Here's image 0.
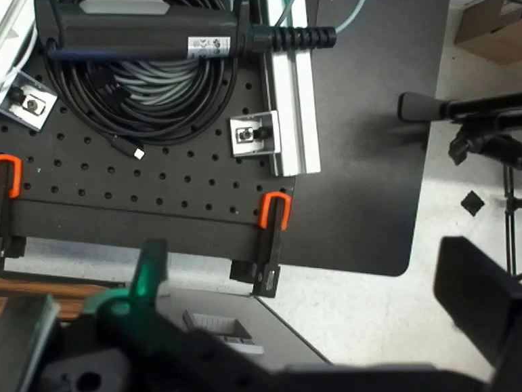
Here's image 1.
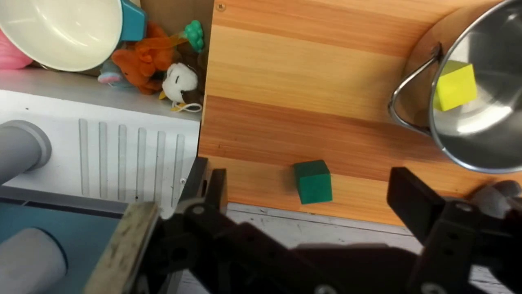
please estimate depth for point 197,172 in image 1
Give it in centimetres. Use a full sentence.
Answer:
From where the picture was taken, point 197,172 in image 1 is about 29.0 centimeters away.
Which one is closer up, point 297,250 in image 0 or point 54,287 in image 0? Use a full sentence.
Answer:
Between point 54,287 in image 0 and point 297,250 in image 0, the nearer to the camera turns out to be point 297,250 in image 0.
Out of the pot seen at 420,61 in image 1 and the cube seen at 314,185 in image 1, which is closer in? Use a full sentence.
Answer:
In the depth comparison of the pot seen at 420,61 in image 1 and the cube seen at 314,185 in image 1, the closer one is the pot.
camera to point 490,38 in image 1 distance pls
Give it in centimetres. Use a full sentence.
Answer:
From the lens, point 490,38 in image 1 is about 24.3 centimeters away.
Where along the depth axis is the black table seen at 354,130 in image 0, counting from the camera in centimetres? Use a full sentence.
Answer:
The depth of the black table seen at 354,130 in image 0 is 55.6 centimeters.
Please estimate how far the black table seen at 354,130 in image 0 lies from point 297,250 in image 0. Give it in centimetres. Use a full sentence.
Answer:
Measured in 3D, the distance from the black table seen at 354,130 in image 0 to point 297,250 in image 0 is 14.6 centimeters.
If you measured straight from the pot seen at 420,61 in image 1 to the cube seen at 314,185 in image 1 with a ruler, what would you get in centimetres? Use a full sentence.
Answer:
distance from the pot seen at 420,61 in image 1 to the cube seen at 314,185 in image 1 is roughly 13.6 centimeters
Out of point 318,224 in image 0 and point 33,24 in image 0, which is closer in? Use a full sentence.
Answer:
Between point 318,224 in image 0 and point 33,24 in image 0, the one more in the foreground is point 33,24 in image 0.
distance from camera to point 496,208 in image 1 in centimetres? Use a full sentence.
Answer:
Measured from the camera, point 496,208 in image 1 is 27.5 centimeters away.
